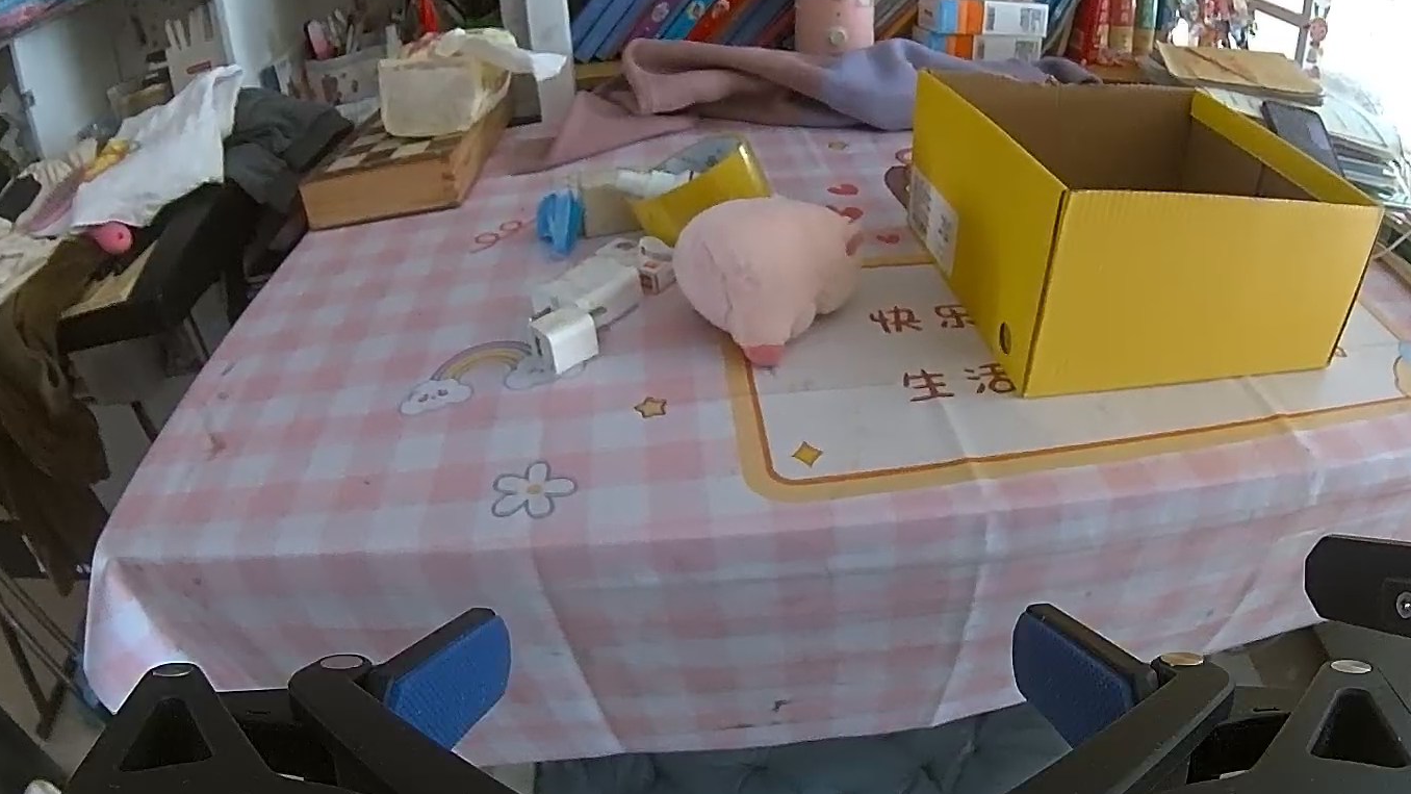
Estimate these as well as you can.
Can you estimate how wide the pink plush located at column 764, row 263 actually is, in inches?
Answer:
It's about 3.5 in across.
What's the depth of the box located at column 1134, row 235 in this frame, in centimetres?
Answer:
Close to 33.1 cm.
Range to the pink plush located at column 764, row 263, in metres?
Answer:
Its depth is about 0.386 m.
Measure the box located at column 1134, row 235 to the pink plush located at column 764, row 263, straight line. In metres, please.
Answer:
Around 0.184 m.
